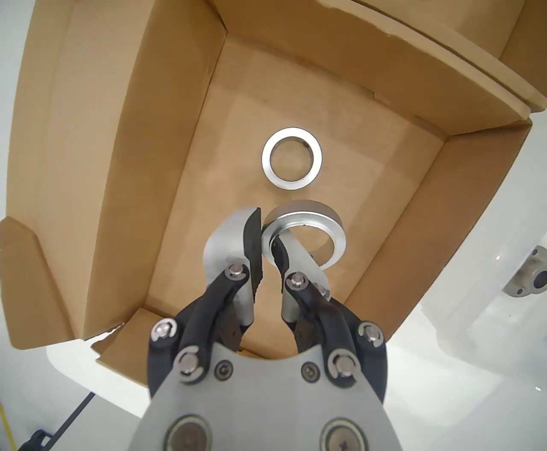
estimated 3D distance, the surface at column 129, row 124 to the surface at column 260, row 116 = 3.9 in
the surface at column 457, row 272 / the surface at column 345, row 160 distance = 6.1 in
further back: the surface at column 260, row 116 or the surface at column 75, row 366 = the surface at column 75, row 366
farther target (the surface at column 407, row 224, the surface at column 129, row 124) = the surface at column 407, row 224
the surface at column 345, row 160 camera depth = 6.9 in
